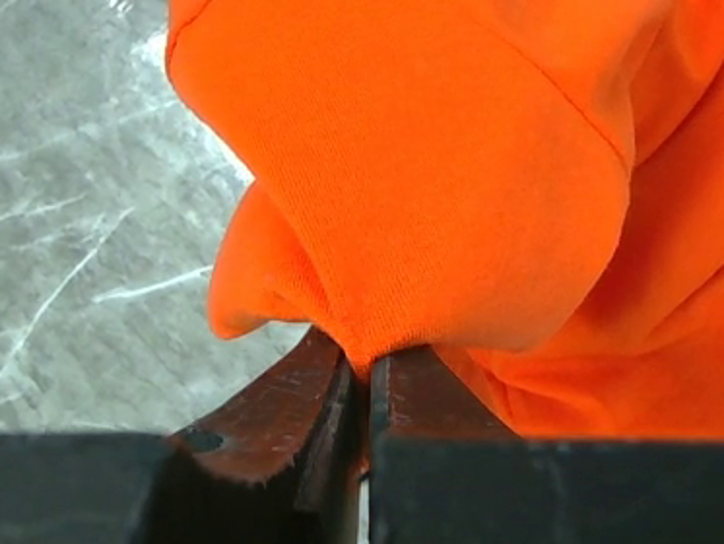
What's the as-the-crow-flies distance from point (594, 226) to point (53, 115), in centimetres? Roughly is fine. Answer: 29 centimetres
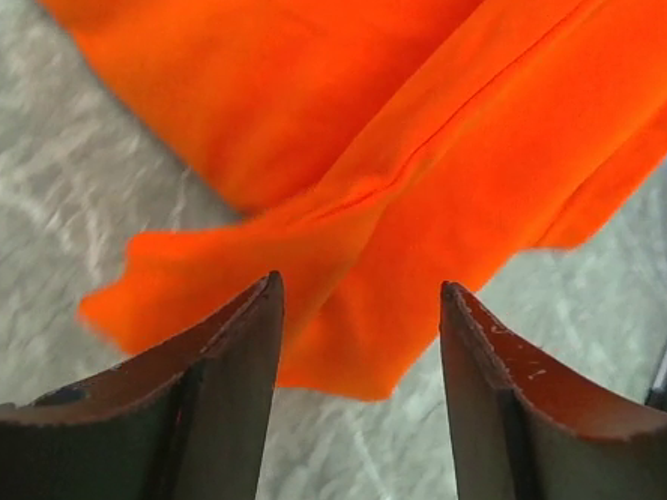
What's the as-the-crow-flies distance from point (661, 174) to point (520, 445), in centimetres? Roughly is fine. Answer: 65 centimetres
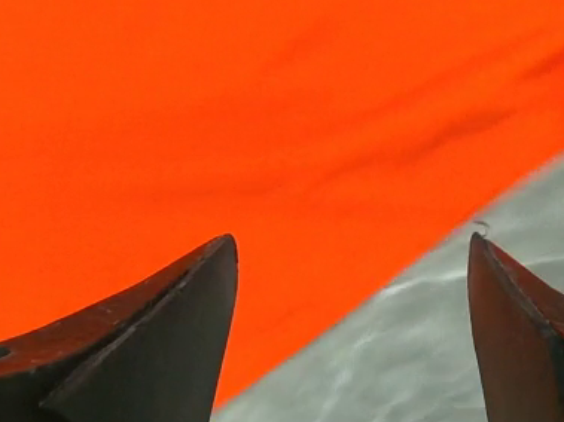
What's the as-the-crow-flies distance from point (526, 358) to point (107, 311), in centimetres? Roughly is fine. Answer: 7 centimetres
